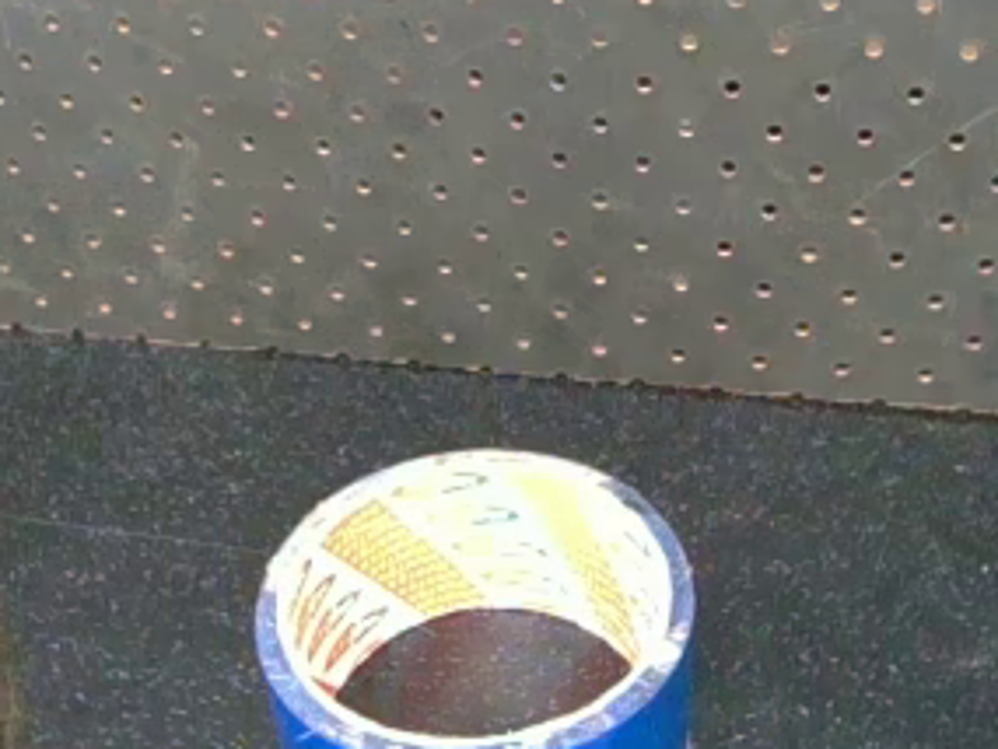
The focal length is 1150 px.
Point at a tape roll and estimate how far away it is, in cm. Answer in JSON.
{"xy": [484, 568], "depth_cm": 29.6}
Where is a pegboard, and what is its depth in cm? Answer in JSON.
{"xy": [982, 19], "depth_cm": 31.5}
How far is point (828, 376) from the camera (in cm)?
37.0
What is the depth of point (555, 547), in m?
0.286
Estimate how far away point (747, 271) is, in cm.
36.0
